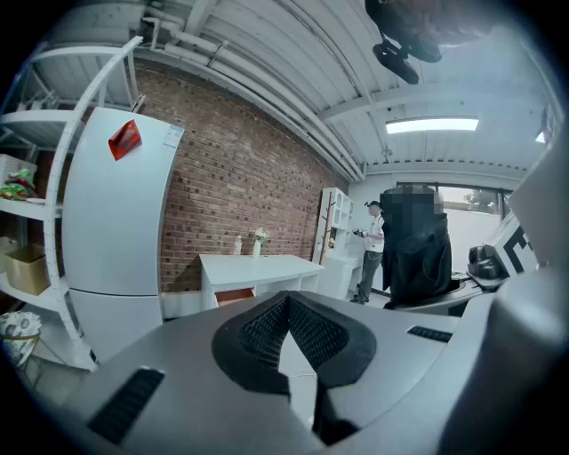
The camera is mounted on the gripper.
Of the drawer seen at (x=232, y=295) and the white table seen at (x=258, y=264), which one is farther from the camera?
The white table

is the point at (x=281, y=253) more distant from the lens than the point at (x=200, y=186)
Yep

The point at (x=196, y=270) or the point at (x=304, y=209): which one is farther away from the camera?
The point at (x=304, y=209)

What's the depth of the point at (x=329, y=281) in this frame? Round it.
Roughly 6 ft

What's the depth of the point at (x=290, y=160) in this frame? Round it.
Roughly 6 ft

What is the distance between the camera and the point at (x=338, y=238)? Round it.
Roughly 9 ft

